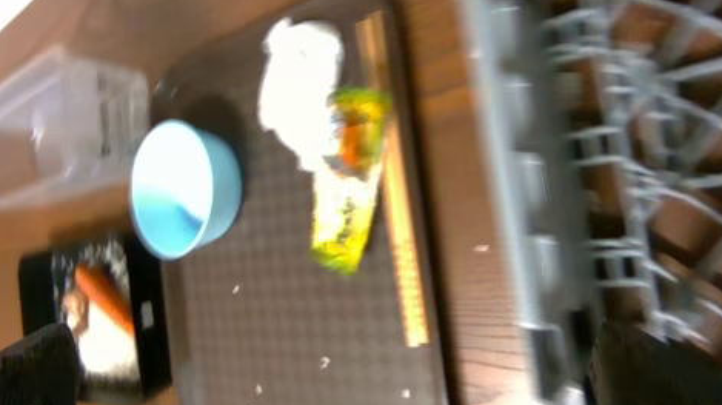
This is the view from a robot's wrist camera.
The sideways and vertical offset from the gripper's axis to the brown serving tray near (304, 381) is 3.0 cm left and 25.2 cm down.
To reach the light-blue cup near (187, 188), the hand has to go left.
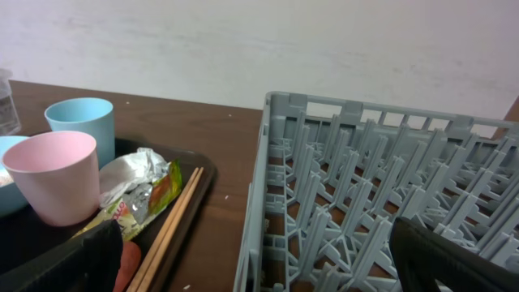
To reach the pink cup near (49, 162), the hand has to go left.
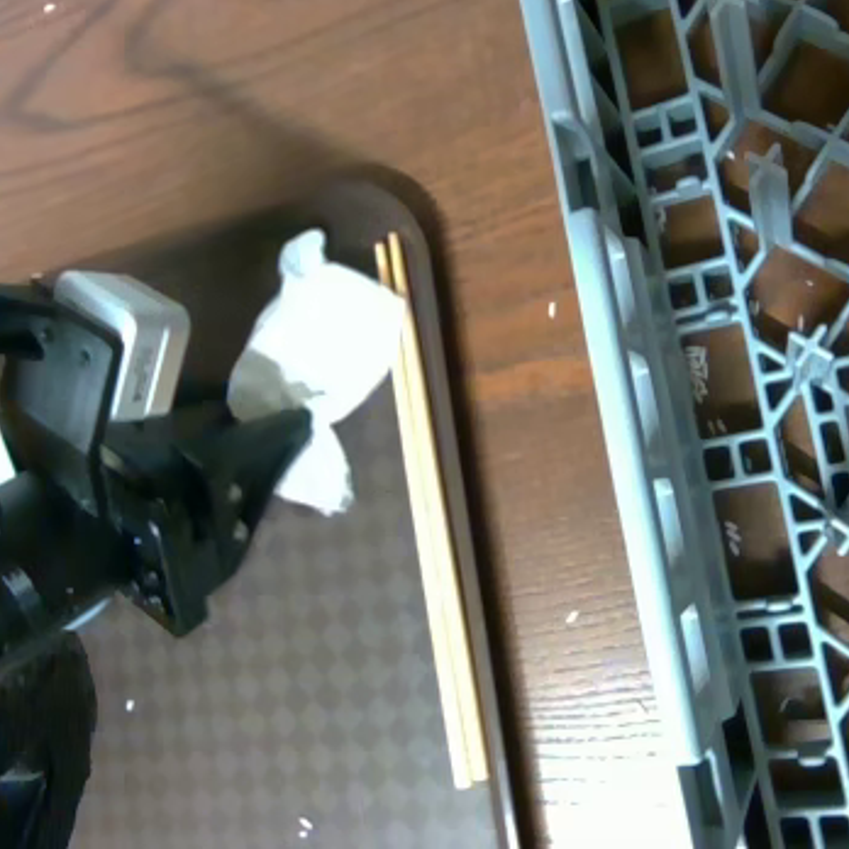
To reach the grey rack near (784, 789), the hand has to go right.
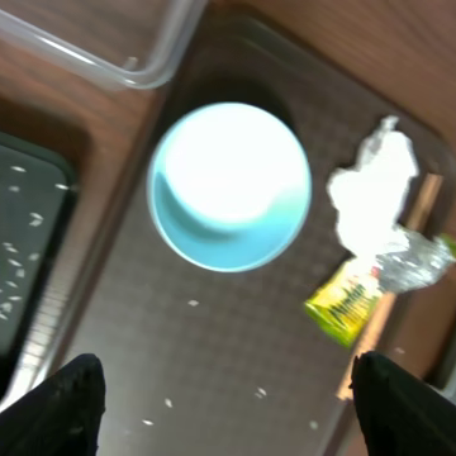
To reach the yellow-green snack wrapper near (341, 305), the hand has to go right.
